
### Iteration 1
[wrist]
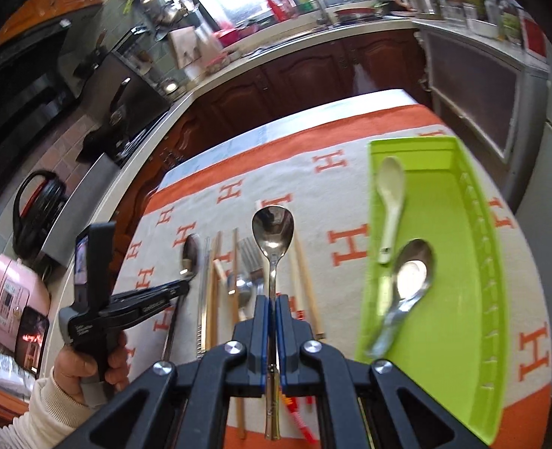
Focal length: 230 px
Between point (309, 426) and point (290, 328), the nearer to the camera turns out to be point (290, 328).
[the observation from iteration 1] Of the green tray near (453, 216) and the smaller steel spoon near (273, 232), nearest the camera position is the smaller steel spoon.

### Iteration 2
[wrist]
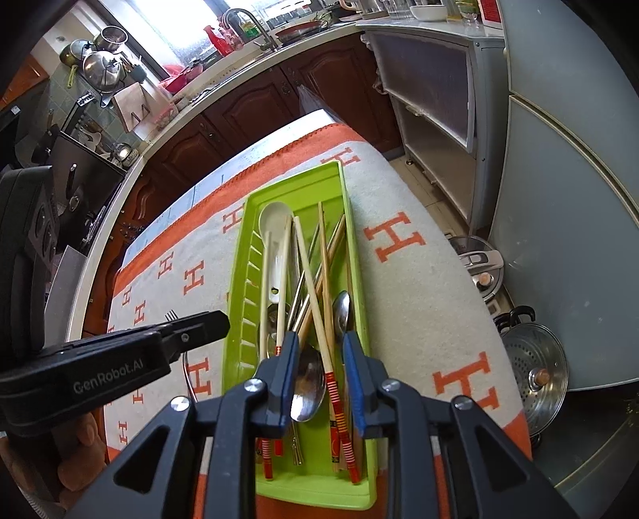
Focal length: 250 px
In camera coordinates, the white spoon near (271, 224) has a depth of 27.0 centimetres.
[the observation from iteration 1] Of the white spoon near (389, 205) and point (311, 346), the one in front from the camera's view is point (311, 346).
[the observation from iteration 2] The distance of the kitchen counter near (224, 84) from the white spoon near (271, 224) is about 86.2 centimetres.
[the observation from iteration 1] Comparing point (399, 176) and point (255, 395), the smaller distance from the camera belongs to point (255, 395).
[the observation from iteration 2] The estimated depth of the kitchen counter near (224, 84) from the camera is 68.0 centimetres.
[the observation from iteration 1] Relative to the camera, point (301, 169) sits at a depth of 34.1 centimetres.
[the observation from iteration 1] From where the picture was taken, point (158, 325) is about 27.6 centimetres away.
